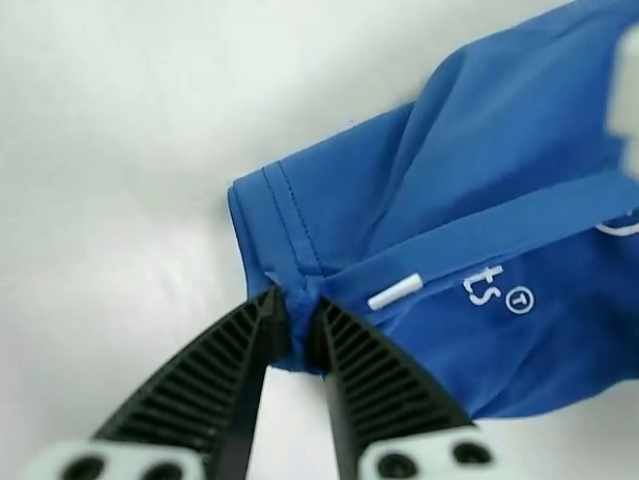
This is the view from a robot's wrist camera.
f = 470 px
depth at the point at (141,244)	22 cm.
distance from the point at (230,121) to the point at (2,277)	14 cm.
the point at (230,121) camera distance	21 cm.
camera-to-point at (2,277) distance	23 cm.
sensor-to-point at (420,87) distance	20 cm.
